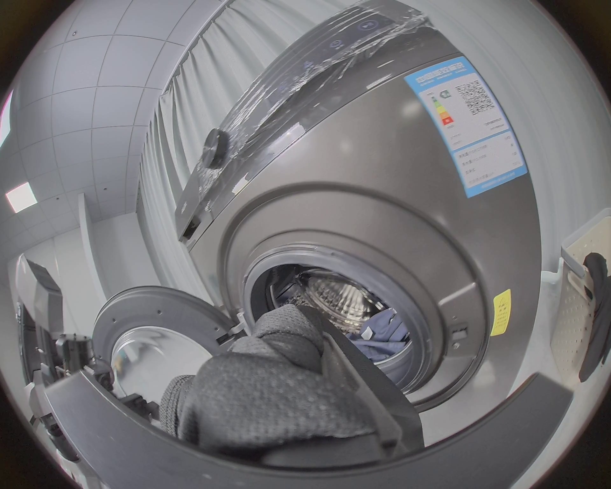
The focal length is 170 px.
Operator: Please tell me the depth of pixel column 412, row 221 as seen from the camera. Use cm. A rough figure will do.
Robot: I'd estimate 13cm.
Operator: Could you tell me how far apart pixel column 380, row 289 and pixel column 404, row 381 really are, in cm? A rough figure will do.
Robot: 17cm or so.
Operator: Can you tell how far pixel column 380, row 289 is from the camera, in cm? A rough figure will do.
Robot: It's about 16cm away.
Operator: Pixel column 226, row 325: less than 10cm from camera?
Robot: nope
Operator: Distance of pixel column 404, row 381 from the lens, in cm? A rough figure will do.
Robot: Roughly 18cm.
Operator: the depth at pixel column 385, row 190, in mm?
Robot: It's 131mm away.
